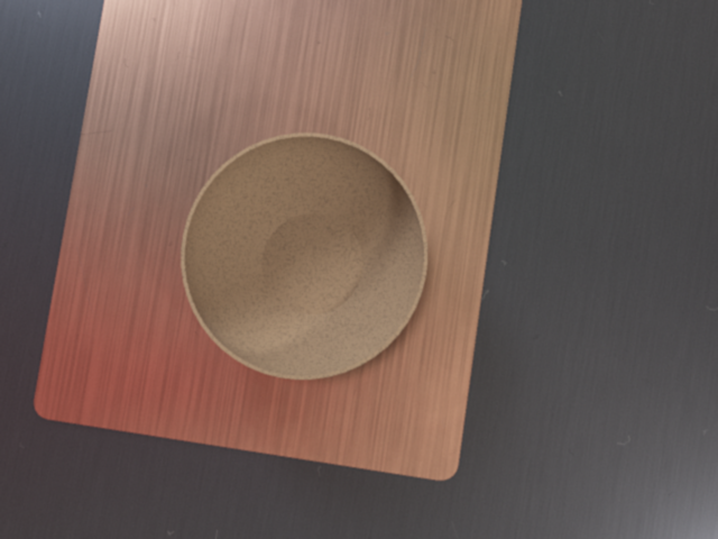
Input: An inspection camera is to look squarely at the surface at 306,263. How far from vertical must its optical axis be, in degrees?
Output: 0 deg
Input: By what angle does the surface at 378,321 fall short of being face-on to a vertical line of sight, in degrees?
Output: 41 deg
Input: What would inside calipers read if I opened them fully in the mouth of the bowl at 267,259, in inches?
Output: 5 in
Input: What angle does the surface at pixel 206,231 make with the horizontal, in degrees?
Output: 57 deg
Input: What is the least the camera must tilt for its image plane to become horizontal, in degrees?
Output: 8 deg
